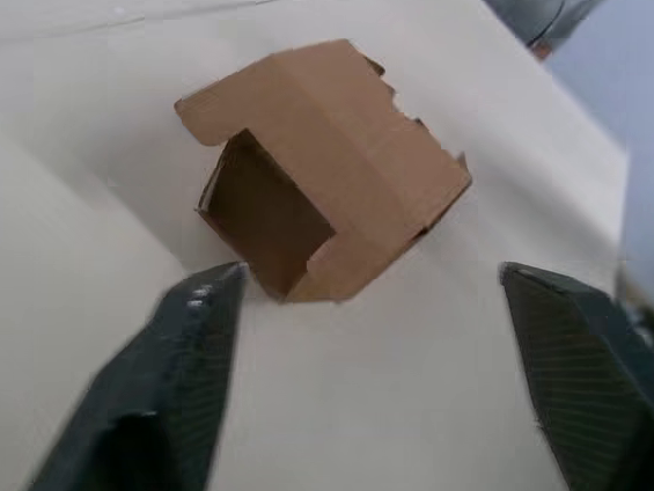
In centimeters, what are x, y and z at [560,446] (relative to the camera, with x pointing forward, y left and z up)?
(7.5, -3.9, -3.3)

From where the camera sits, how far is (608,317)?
0.226 feet

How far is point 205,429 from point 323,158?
4.80 inches

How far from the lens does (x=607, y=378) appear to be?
6.3 centimetres

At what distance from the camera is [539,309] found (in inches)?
3.28

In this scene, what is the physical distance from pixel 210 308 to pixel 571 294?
0.059 m

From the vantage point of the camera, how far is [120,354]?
0.209ft

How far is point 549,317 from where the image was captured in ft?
0.261

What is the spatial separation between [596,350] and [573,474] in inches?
0.87

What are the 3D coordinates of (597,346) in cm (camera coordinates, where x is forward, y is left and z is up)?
(6.5, -3.9, -1.5)

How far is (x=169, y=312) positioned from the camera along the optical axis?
2.82 inches

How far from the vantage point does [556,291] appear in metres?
0.078

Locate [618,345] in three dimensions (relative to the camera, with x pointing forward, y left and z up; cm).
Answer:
(6.4, -4.1, -1.4)

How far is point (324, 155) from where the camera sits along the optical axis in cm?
17.4

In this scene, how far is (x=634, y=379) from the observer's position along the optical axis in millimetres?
59
